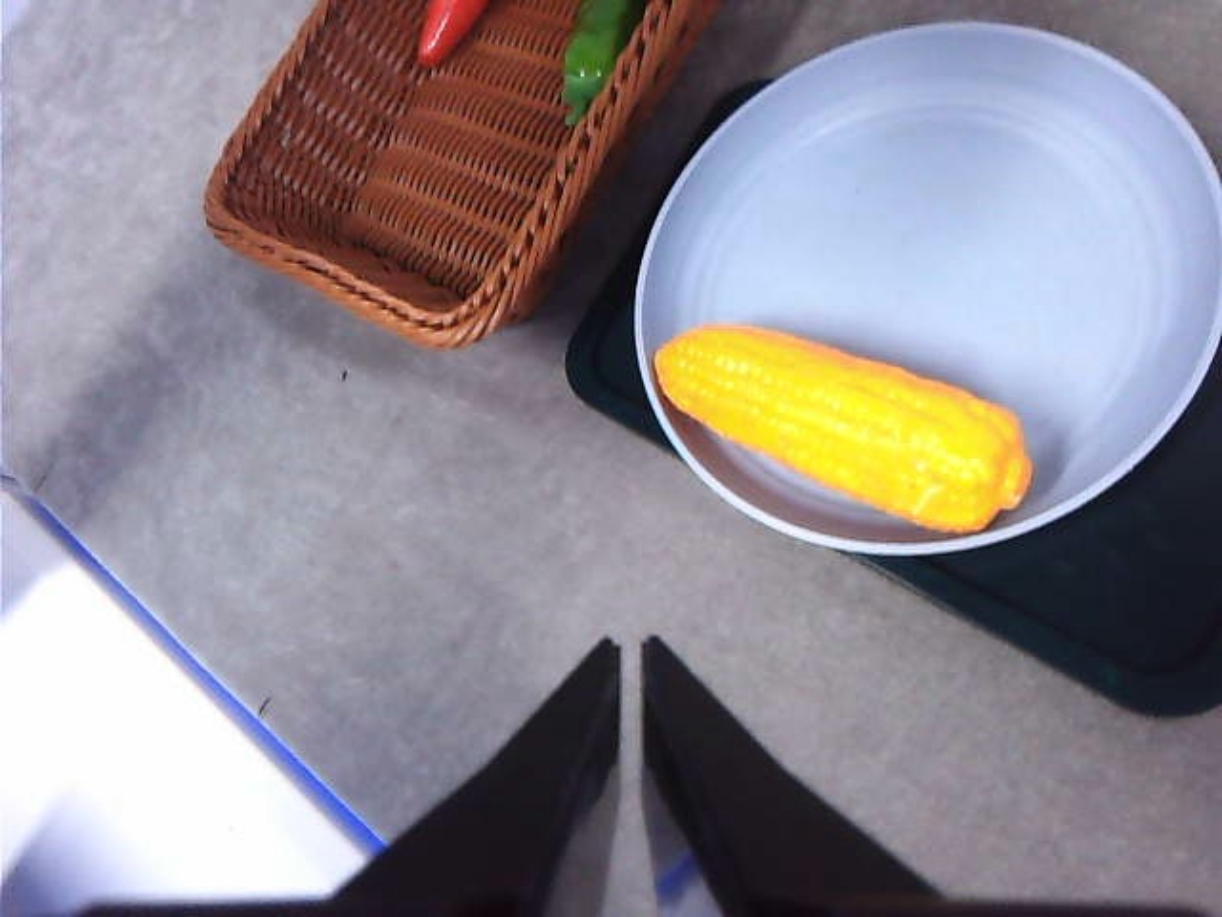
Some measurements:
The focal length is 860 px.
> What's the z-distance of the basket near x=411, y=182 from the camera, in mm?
~436 mm
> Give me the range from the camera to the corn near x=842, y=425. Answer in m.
~0.279 m
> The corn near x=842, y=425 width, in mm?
~45 mm
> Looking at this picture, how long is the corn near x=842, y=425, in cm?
~13.5 cm
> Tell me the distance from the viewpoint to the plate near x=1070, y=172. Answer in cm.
~31.2 cm
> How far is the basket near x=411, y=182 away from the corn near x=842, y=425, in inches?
~10.6 in
